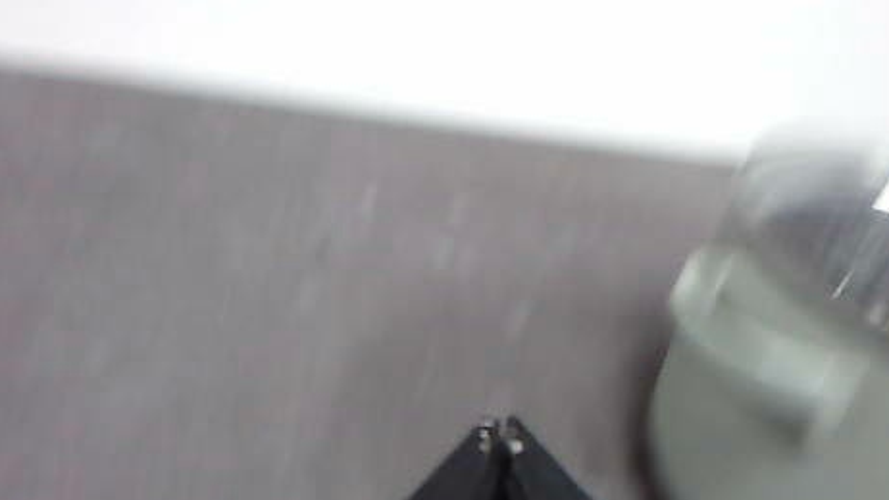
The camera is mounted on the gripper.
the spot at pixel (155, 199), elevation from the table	0.0 cm.
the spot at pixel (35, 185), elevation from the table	0.0 cm.
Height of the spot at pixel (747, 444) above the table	7.8 cm.
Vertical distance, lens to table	25.4 cm.
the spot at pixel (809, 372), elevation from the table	12.1 cm.
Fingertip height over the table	17.2 cm.
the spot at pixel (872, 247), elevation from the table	11.2 cm.
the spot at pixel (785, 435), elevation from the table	9.2 cm.
